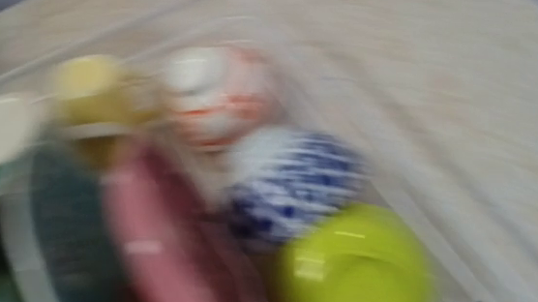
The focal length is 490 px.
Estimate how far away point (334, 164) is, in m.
0.322
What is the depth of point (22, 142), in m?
0.326
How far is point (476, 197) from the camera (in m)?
0.408
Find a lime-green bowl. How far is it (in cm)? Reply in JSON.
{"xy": [352, 264], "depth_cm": 27.8}
